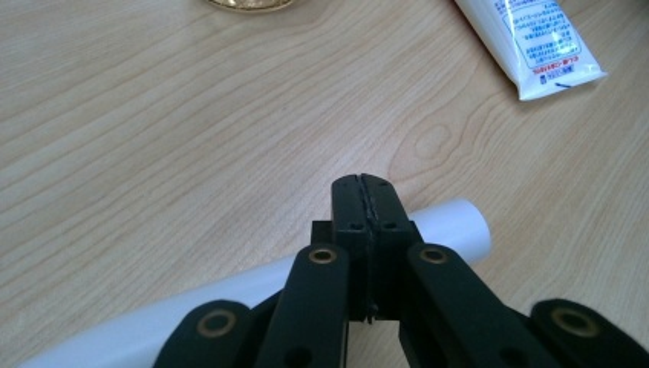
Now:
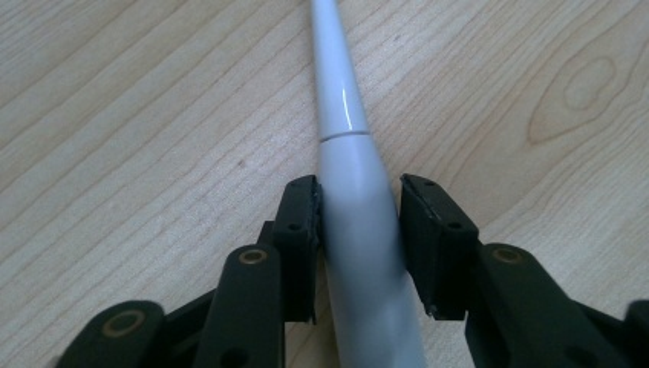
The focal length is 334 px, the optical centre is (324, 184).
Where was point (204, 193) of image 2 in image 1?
[107, 218]
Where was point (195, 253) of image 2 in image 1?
[86, 271]
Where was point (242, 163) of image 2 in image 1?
[147, 194]
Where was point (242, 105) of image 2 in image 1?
[155, 151]
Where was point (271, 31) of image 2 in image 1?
[187, 102]
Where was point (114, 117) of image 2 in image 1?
[42, 157]
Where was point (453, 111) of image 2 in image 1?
[328, 158]
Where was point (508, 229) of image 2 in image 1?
hidden
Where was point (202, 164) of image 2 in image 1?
[112, 195]
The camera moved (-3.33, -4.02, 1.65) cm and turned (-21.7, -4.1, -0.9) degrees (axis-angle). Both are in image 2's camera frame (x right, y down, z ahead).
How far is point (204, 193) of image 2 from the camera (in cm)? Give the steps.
Match in image 1: (107, 218)
Lens distortion: small
Corrected for the turn = (107, 218) rotated by (21.7, 4.1, 0.9) degrees = (133, 87)
Shift in y = 87 - 193 = -106 px
Pixels from centre = 87 - 184 = -97 px
Depth = (focal length × move down - pixels from centre × move ahead) / shift = (334 × (-4.02) - (-97) × 1.65) / (-106) = (-1342.68 - (-160.05)) / (-106) = -1182.63 / (-106) = 11.2 cm
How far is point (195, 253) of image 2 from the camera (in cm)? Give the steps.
Match in image 1: (86, 271)
Lens distortion: small
Corrected for the turn = (86, 271) rotated by (21.7, 4.1, 0.9) degrees = (125, 138)
Shift in y = 138 - 253 = -115 px
Pixels from centre = 138 - 184 = -46 px
Depth = (focal length × move down - pixels from centre × move ahead) / shift = (334 × (-4.02) - (-46) × 1.65) / (-115) = (-1342.68 - (-75.9)) / (-115) = -1266.78 / (-115) = 11.0 cm
